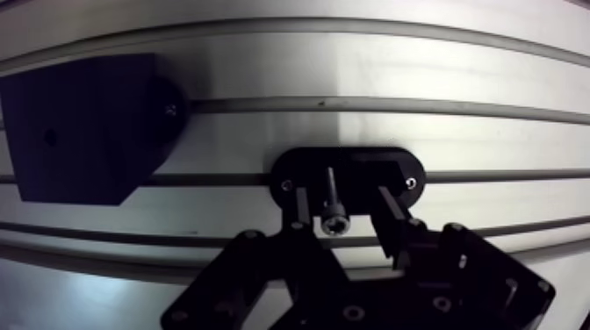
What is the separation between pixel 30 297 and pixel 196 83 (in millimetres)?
292

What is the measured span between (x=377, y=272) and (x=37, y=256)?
0.309m

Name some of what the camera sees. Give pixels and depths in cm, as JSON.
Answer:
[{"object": "dark block", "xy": [82, 123], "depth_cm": 14.1}, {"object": "small steel bolt", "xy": [332, 210], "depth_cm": 17.4}, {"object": "slotted table", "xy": [351, 69], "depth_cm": 19.9}, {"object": "black oval holder", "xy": [400, 167], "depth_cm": 21.1}]

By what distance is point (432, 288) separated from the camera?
3.44 inches

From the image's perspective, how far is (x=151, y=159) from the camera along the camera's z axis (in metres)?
0.193

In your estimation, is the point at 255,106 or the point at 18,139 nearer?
the point at 18,139

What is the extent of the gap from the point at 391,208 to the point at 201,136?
12.8 centimetres

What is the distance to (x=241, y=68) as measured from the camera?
7.87 inches

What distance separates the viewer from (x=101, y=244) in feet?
0.814

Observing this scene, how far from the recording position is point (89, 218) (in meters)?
0.239

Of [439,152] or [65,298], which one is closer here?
[439,152]

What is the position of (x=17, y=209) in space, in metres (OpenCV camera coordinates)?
(-0.246, 0.038, 0.240)

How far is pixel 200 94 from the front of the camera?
0.206 m

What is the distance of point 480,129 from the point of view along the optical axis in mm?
208

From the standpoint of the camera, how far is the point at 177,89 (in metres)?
0.195

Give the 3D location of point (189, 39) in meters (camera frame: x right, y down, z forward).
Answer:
(-0.058, -0.080, 0.194)

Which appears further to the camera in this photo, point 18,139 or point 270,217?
point 270,217

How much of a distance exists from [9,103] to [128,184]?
8.6 centimetres
